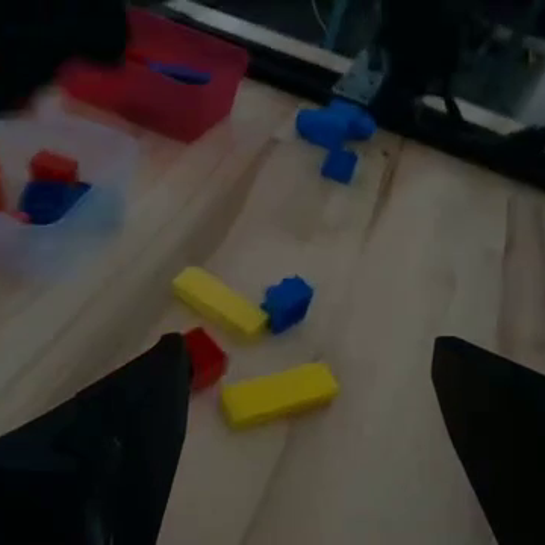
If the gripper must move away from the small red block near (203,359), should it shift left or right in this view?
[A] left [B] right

B

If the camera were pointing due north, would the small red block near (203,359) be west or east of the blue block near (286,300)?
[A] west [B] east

A

